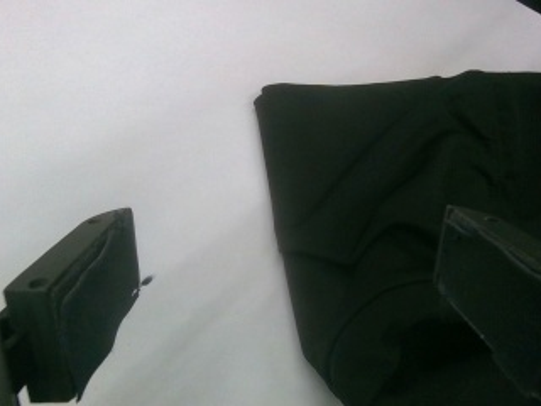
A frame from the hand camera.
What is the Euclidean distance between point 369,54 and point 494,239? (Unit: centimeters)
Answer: about 26.2 cm
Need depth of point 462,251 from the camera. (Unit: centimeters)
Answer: about 8.7 cm
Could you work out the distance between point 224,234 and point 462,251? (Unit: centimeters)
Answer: about 11.9 cm
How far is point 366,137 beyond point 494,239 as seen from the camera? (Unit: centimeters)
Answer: about 14.9 cm
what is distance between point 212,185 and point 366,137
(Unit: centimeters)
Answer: about 9.9 cm
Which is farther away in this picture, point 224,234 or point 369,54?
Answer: point 369,54
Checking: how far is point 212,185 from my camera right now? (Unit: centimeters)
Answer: about 19.9 cm
